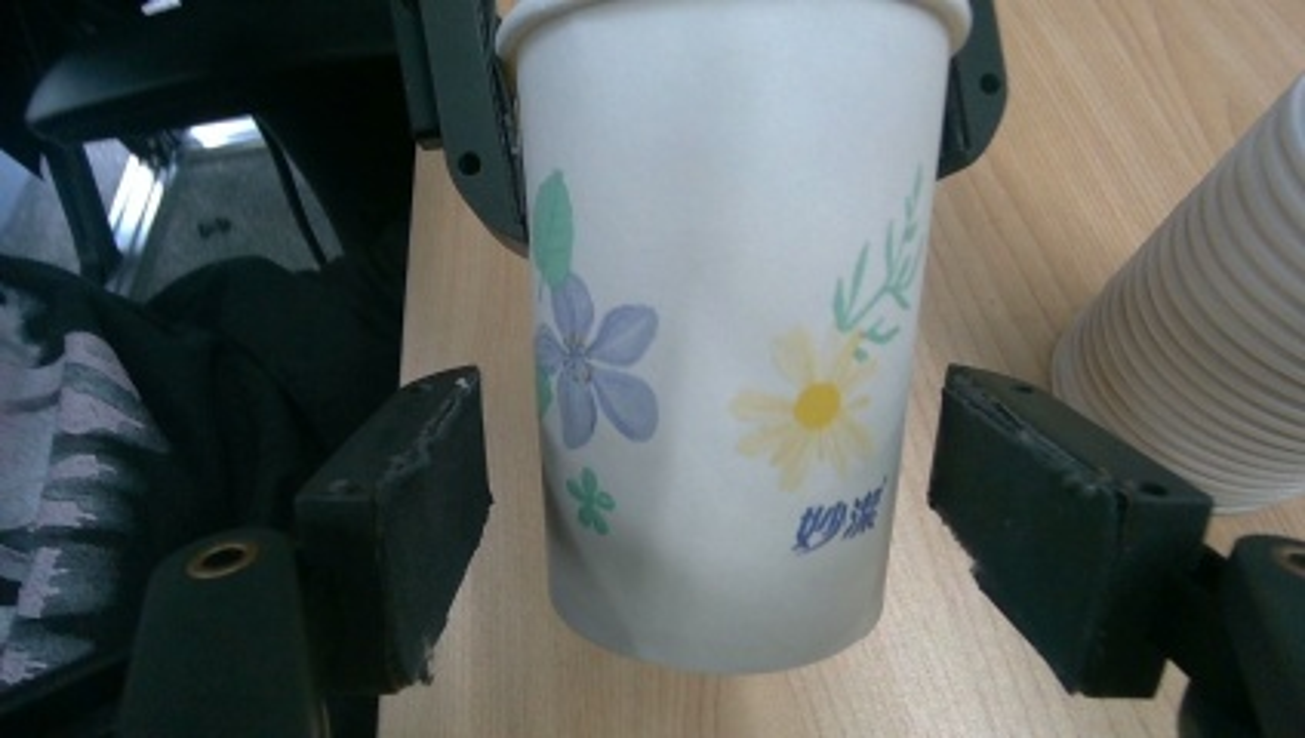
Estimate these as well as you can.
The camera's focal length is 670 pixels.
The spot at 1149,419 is 2.9 cm above the table.
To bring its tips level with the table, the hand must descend 9.4 cm.
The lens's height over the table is 19.5 cm.
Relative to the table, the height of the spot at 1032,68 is 0.0 cm.
